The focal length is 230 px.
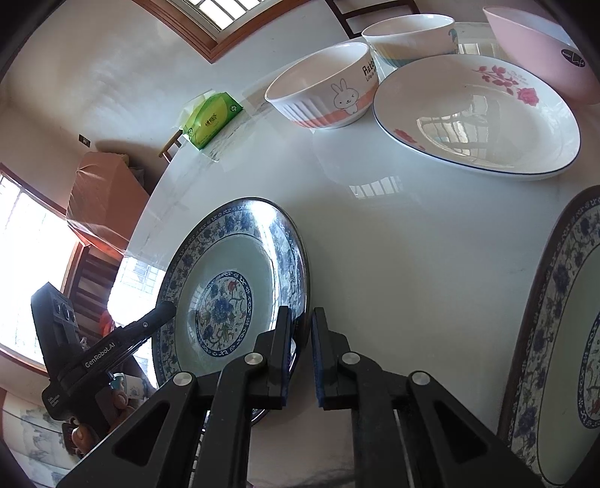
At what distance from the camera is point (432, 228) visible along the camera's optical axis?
116 mm

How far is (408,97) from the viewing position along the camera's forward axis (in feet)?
0.486

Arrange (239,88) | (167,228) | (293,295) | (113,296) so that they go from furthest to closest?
(239,88) > (113,296) > (167,228) > (293,295)

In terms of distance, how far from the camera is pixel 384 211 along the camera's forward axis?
13.9 centimetres

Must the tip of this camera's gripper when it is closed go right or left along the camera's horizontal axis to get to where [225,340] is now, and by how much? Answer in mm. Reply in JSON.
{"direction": "left", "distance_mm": 57}

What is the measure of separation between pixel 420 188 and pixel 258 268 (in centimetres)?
12.7

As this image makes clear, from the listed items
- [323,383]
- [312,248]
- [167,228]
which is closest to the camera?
[323,383]

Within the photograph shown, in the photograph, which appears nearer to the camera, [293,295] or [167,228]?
[293,295]

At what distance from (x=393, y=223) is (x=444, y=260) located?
0.129 ft

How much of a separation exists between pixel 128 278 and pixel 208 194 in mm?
298

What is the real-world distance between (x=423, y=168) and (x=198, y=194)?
1.013ft

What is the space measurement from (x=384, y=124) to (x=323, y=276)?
110 mm

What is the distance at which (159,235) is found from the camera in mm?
364

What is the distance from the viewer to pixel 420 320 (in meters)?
0.101

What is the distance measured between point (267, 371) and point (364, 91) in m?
0.204

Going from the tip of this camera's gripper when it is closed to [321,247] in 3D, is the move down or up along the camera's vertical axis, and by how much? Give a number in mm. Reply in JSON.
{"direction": "up", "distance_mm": 41}

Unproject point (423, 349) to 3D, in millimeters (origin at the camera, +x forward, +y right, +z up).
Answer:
(94, 61, -46)

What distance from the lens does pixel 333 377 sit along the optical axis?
0.071m

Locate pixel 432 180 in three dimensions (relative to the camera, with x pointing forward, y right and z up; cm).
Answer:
(12.7, 8.6, 4.8)

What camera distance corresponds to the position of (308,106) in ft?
0.533

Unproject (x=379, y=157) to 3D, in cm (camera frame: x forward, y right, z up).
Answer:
(15.9, 6.2, 7.4)

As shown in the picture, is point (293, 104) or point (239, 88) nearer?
point (293, 104)

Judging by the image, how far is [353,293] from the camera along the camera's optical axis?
0.129 m

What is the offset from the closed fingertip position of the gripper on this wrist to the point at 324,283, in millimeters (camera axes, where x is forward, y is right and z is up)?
(12, 15, 18)

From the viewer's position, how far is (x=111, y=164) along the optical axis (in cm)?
152.2

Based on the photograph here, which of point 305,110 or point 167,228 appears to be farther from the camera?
point 167,228

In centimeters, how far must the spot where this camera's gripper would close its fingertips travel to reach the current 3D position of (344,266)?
4.1
